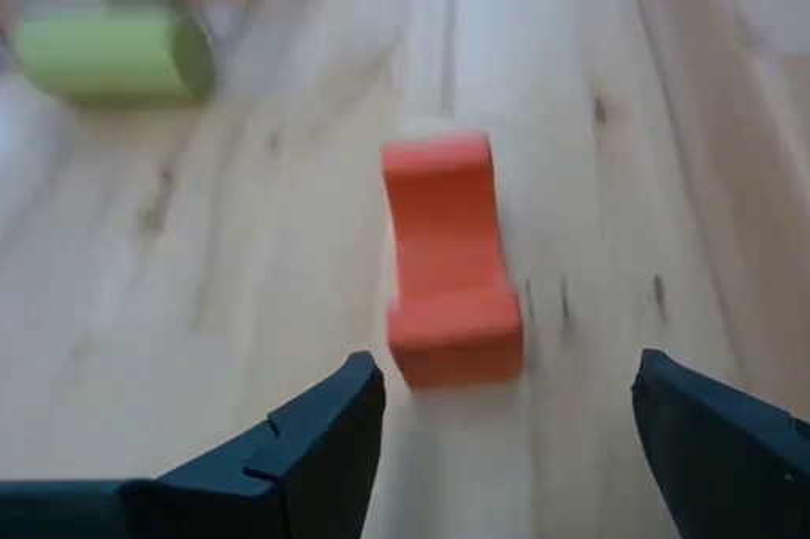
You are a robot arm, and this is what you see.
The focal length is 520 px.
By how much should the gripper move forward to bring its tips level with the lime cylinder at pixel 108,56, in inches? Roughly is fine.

Roughly 4in ahead of the tips.

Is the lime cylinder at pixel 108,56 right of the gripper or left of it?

Left, as far as I can tell.

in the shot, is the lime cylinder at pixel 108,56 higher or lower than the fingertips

The lime cylinder at pixel 108,56 is higher in the shot.

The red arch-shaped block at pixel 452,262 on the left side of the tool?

Yes.

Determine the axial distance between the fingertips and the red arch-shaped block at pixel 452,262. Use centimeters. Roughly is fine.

Around 3cm to go.

